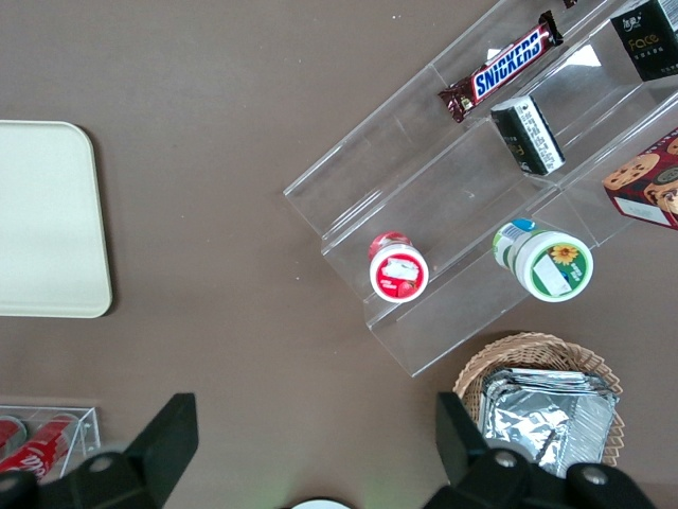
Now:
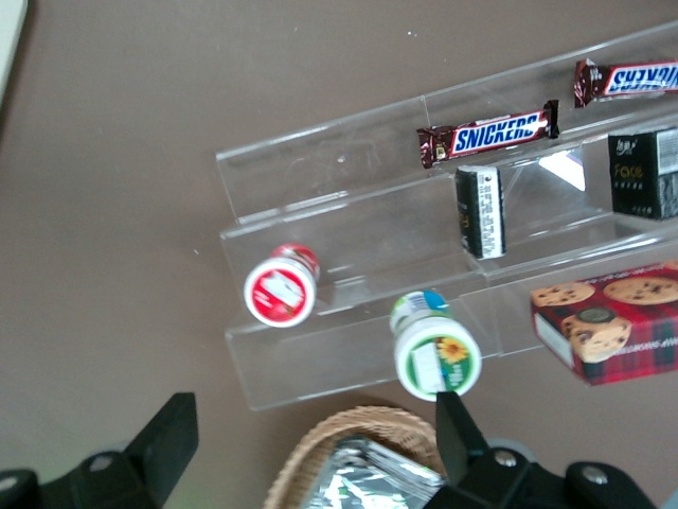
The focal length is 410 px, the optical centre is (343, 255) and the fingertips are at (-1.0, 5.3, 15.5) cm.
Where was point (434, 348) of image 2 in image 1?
[549, 258]
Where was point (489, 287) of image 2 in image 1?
[558, 195]
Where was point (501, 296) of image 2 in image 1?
[573, 197]
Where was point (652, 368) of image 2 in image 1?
out of view
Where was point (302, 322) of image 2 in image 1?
[425, 289]
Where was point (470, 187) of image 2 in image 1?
[513, 120]
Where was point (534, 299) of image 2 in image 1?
[608, 186]
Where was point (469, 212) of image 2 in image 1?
[521, 141]
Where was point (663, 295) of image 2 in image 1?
out of view
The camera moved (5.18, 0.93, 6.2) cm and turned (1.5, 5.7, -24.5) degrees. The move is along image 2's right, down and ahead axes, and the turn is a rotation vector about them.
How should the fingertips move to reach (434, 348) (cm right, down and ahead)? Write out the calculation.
Match in image 1: (549, 258)
Lens distortion: small
Without the rotation = (549, 258) rotated by (-1.5, -5.7, 24.5) degrees = (481, 342)
Disparity in x = 481 - 434 = 47 px
Pixels from centre = 481 - 343 = 138 px
Depth = (focal length × move right - pixels from centre × move ahead) / disparity = (410 × 5.18 - 138 × 6.2) / 47 = (2123.8 - 855.6) / 47 = 1268.2 / 47 = 27.0 cm
Right of the camera = (x - centre x) × depth / focal length = (434 - 343) × 27.0 / 410 = 6.0 cm
Down from the camera = (y - centre y) × depth / focal length = (348 - 255) × 27.0 / 410 = 6.1 cm
Offset = (right, down, depth) - fingertips = (6.0, 6.1, 27.0) - (-1.0, 5.3, 15.5) = (7.0, 0.8, 11.5) cm
Is that point where the fingertips would close? no
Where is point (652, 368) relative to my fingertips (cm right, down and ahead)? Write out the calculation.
Match in image 1: out of view, so can't triangulate
Depth by eye ≈ 26.6 cm
Right of the camera ≈ 20.3 cm
Down from the camera ≈ 7.5 cm
Offset = (right, down, depth) - fingertips = (20.3, 7.5, 26.6) - (-1.0, 5.3, 15.5) = (21.3, 2.2, 11.1) cm
Is that point where the fingertips would close? no
